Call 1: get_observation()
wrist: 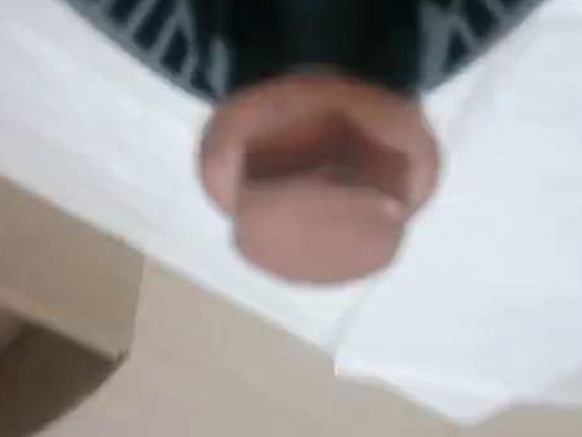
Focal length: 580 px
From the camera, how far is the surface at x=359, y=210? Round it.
Approx. 0.11 m.
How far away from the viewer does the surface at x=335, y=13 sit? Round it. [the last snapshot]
Approx. 0.13 m.
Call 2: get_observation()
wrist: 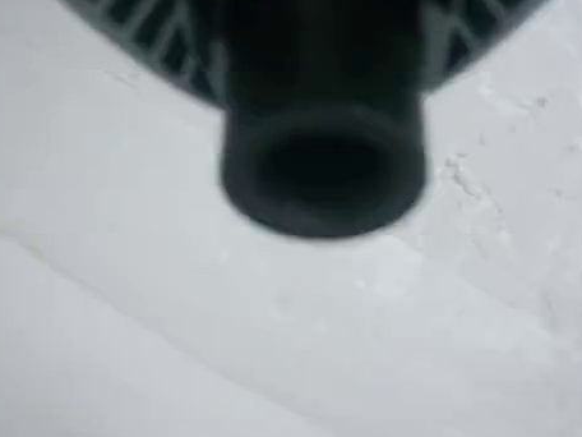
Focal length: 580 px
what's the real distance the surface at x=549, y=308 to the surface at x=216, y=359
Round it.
Approx. 0.16 m.
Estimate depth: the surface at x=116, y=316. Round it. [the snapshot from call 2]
Approx. 0.29 m.
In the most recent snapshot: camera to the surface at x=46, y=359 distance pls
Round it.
Approx. 0.29 m.
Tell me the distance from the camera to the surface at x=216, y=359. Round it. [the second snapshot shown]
Approx. 0.29 m.
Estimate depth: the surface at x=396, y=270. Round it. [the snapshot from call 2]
Approx. 0.28 m.
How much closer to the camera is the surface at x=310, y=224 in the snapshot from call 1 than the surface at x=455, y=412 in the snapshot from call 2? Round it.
0.18 m.
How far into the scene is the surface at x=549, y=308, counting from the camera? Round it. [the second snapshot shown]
Approx. 0.28 m.
